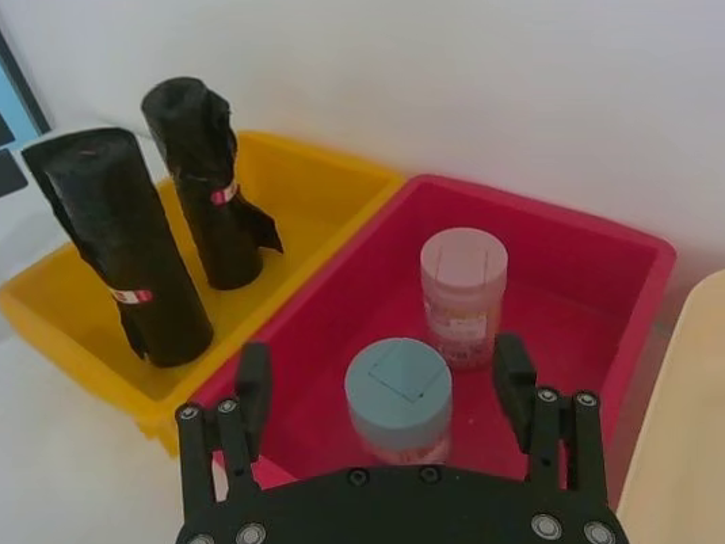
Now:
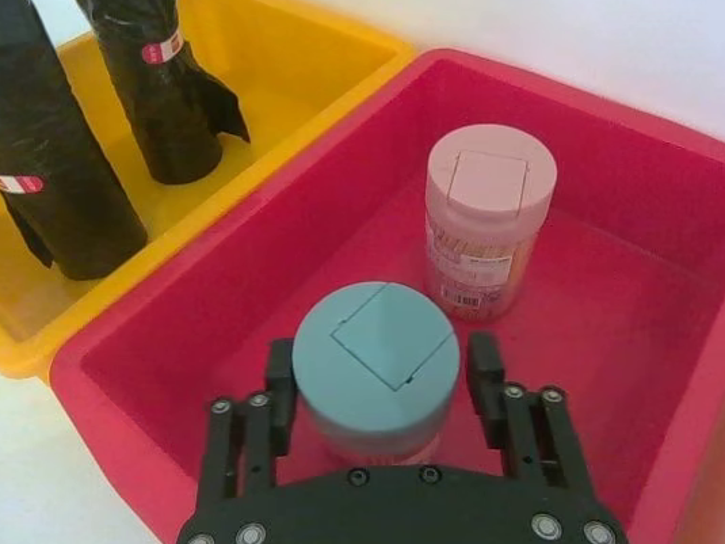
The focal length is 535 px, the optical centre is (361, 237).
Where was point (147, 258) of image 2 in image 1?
[234, 339]
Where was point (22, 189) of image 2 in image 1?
[137, 300]
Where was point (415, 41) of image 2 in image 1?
[403, 170]
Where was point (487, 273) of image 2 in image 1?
[470, 331]
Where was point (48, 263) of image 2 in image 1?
[141, 355]
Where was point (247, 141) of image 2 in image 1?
[281, 252]
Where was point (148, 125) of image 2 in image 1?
[211, 247]
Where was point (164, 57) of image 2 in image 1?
[226, 199]
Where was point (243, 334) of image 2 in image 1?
[296, 395]
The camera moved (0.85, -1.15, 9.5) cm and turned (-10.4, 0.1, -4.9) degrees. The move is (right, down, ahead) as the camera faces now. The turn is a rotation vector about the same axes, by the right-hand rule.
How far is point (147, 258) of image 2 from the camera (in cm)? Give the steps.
Match in image 1: (234, 339)
Lens distortion: small
With the camera's turn undone = (234, 339) rotated by (10.4, -0.1, 4.9) degrees = (231, 230)
Shift in x = 231 - 147 = 84 px
Pixels from centre = 231 - 361 = -130 px
Depth = (focal length * move right - pixels from centre * move ahead) / shift = (535 * 0.85 - (-130) * 9.5) / 84 = (454.75 - (-1235)) / 84 = 1689.75 / 84 = 20.1 cm
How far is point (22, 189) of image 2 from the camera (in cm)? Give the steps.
Match in image 1: (137, 300)
Lens distortion: small
With the camera's turn undone = (137, 300) rotated by (10.4, -0.1, 4.9) degrees = (136, 183)
Shift in x = 136 - 22 = 114 px
Pixels from centre = 136 - 361 = -225 px
Depth = (focal length * move right - pixels from centre * move ahead) / shift = (535 * 0.85 - (-225) * 9.5) / 114 = (454.75 - (-2137.5)) / 114 = 2592.25 / 114 = 22.7 cm
